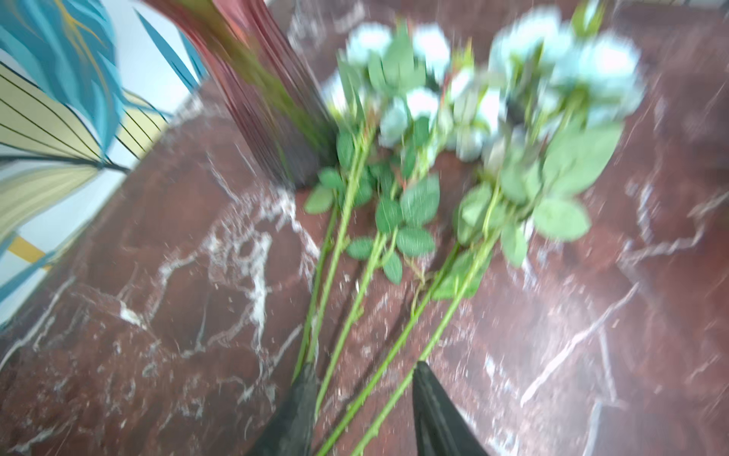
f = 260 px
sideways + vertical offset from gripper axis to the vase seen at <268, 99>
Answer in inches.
Go 3 in to the left and 3 in up.
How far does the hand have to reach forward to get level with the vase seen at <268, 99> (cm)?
Around 18 cm to go.
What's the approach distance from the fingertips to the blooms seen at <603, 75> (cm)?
Around 17 cm forward.
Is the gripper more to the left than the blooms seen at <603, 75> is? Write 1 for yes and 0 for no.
1
